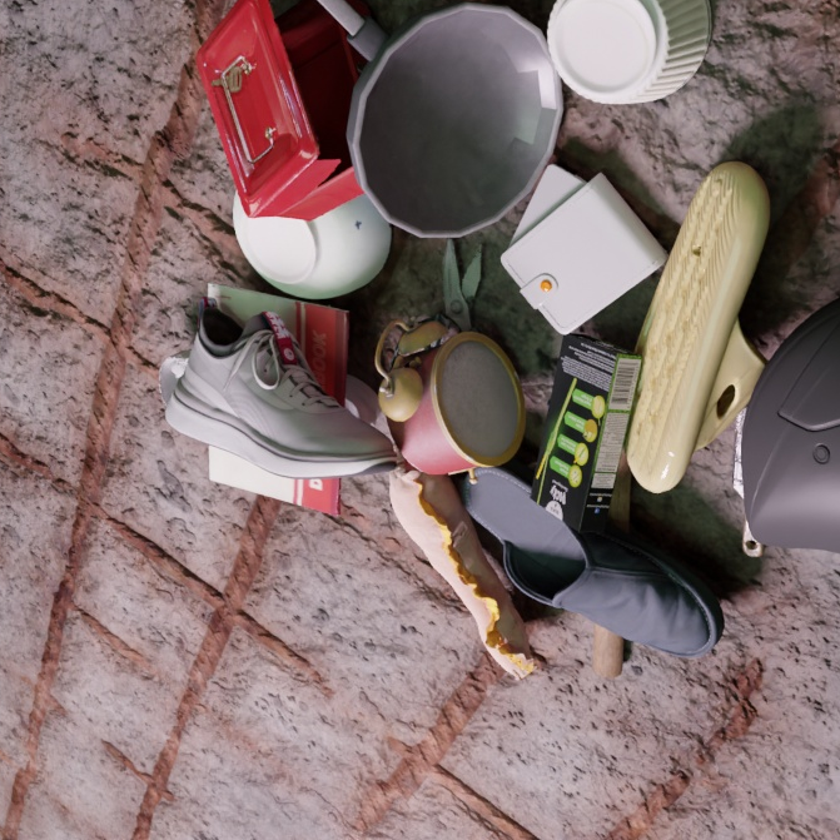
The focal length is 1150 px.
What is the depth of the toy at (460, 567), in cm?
109.5
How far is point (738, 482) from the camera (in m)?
0.957
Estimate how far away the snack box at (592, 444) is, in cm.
94.7
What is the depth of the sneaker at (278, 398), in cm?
102.7
